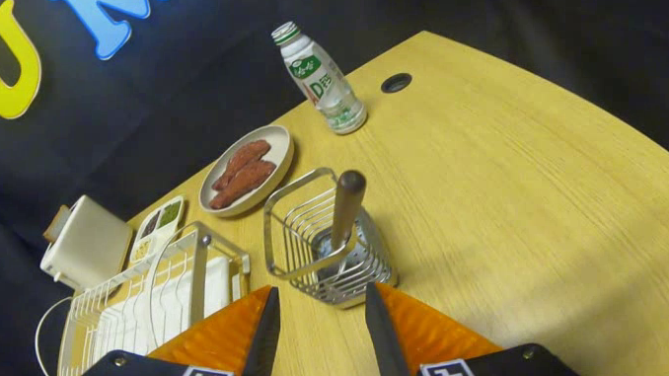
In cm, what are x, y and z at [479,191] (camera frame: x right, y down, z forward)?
(13.6, 0.6, 28.4)

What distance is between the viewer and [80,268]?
47.6cm

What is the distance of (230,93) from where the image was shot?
0.621 metres

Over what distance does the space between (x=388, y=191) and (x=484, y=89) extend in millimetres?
216

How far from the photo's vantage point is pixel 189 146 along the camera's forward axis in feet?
2.224

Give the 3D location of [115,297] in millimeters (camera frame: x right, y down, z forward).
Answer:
(-427, 262, 501)

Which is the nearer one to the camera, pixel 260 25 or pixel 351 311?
pixel 351 311

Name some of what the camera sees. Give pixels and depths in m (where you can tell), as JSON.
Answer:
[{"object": "white wire dish rack", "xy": [145, 306]}, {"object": "green cap", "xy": [285, 34], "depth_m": 0.375}, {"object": "wire basket", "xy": [291, 233]}, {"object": "small tray", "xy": [158, 223], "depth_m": 0.596}, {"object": "spoon", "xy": [347, 200]}, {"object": "white box", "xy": [86, 243], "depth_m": 0.512}]

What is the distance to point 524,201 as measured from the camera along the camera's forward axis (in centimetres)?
24.6

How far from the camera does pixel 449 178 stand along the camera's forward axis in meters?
0.319

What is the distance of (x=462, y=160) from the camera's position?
327 millimetres

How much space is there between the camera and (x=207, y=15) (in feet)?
1.669

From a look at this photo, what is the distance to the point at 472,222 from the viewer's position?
10.42 inches

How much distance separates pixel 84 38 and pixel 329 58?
1.832 feet

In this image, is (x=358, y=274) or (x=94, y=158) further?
(x=94, y=158)

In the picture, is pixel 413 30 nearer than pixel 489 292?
No

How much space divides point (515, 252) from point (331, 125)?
340mm

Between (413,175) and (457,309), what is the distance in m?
0.184
